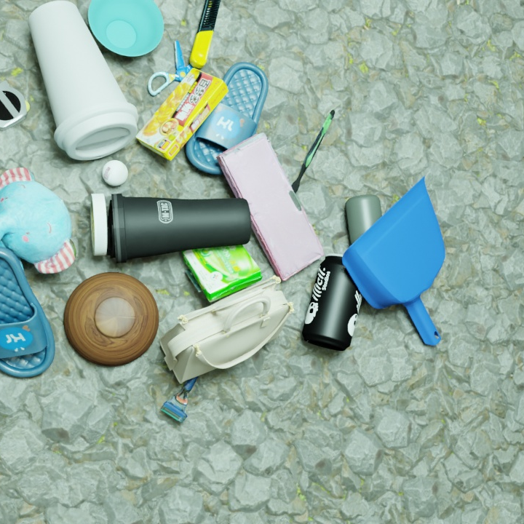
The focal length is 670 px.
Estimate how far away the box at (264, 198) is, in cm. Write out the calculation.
Edges: (239, 143), (302, 269)
True size across the view ≈ 23.1 cm
Apparent size = √((302 − 239)² + (269 − 143)²) = 141 px
Distance from the camera = focal length × true size ÷ apparent size = 670 × 23.1 ÷ 141 = 109.8 cm
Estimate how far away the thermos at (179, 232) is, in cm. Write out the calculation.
Edges: (108, 228), (251, 228)
True size across the view ≈ 22.0 cm
Apparent size = 251 − 108 = 143 px
Distance from the camera = focal length × true size ÷ apparent size = 670 × 22.0 ÷ 143 = 103.1 cm
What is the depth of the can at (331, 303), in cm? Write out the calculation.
Edges: (341, 257), (316, 345)
True size across the view ≈ 15.1 cm
Apparent size = √((341 − 316)² + (345 − 257)²) = 91 px
Distance from the camera = focal length × true size ÷ apparent size = 670 × 15.1 ÷ 91 = 111.2 cm
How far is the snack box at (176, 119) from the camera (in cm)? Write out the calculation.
Edges: (214, 76), (153, 151)
True size across the view ≈ 15.5 cm
Apparent size = √((214 − 153)² + (151 − 76)²) = 97 px
Distance from the camera = focal length × true size ÷ apparent size = 670 × 15.5 ÷ 97 = 107.1 cm
